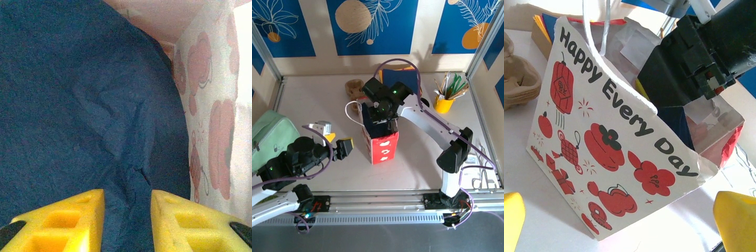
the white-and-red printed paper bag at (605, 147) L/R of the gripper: left
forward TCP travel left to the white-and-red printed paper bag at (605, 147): 11.9 centimeters
